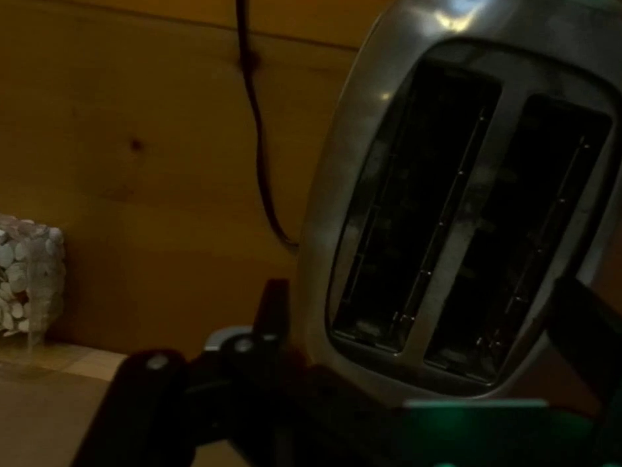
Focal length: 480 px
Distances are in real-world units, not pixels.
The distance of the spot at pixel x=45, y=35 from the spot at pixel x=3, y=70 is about 5 centimetres.
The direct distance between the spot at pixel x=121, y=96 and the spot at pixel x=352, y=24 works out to 20 centimetres.
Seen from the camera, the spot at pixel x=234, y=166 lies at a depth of 42 centimetres.
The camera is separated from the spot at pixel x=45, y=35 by 41 centimetres.
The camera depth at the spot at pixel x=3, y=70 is 42 centimetres.
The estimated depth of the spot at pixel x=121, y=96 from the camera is 41 centimetres.
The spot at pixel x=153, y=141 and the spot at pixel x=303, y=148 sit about 13 centimetres from each other.
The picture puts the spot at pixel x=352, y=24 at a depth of 37 centimetres.
